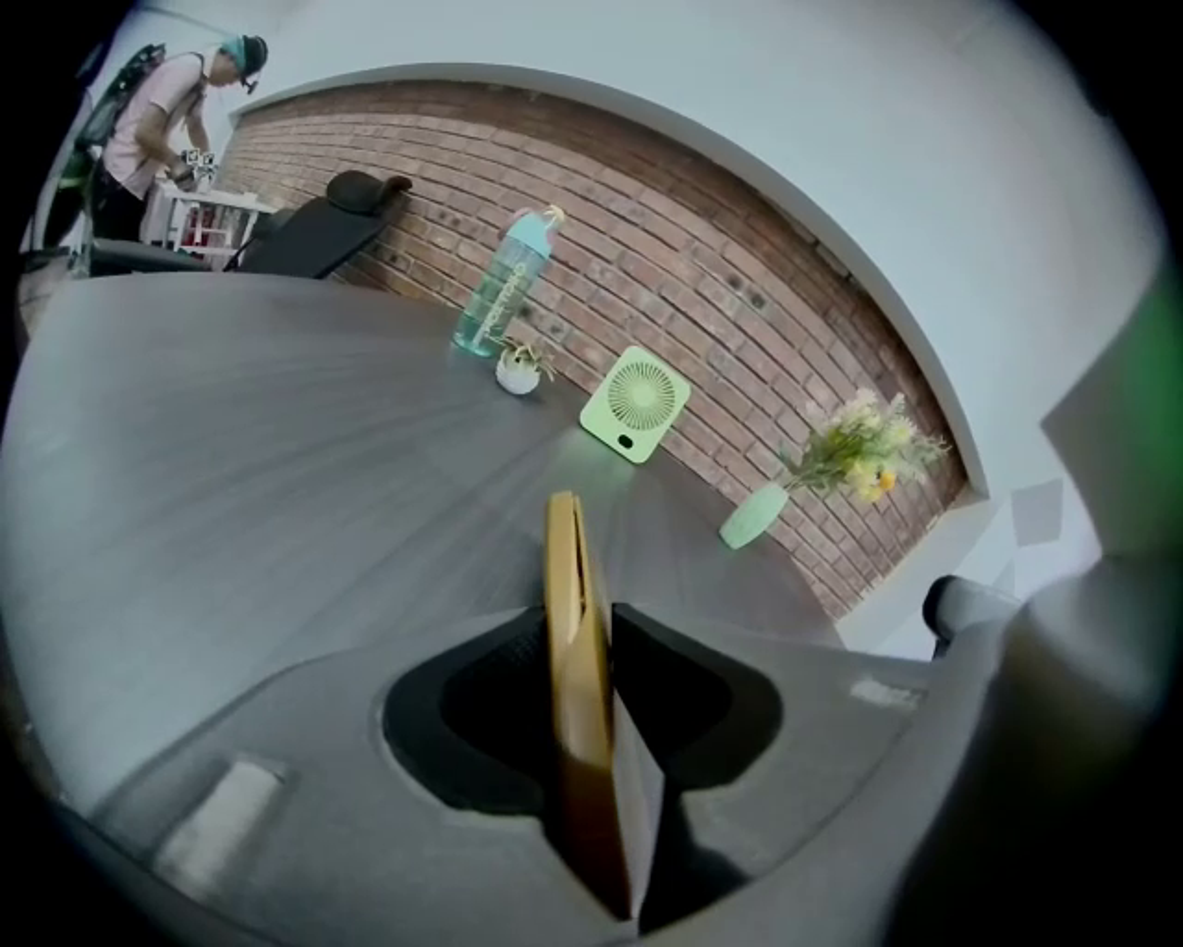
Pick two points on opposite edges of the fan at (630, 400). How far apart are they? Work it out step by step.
Physical span ≈ 13.6 cm
Endpoints: (603, 381), (670, 427)
Span in pixels = √((670 − 603)² + (427 − 381)²) = 81 px
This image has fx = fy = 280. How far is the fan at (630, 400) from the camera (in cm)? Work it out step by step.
Depth = focal length × physical span ÷ span in pixels = 280 × 13.6 ÷ 81 = 47.0 cm
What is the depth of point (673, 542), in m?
0.32
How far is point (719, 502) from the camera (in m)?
0.64
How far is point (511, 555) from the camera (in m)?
0.17
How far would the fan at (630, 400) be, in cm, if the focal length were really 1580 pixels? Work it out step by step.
Depth = focal length × physical span ÷ span in pixels = 1580 × 13.6 ÷ 81 = 265.3 cm
